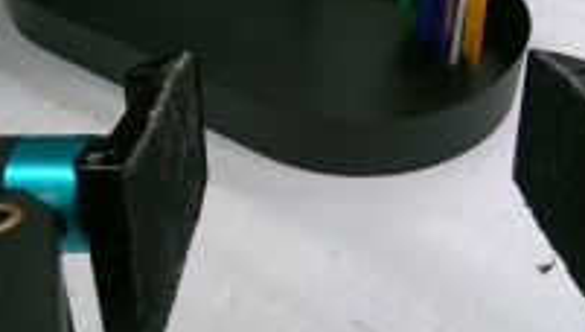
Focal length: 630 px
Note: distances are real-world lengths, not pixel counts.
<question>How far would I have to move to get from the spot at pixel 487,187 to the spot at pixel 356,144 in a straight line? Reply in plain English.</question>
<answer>Somewhere around 55 mm.</answer>
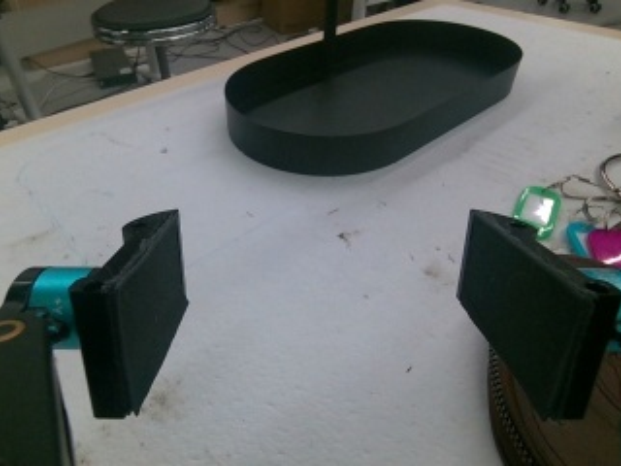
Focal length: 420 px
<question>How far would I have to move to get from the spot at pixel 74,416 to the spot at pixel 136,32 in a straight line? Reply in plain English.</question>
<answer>Somewhere around 1023 mm.</answer>
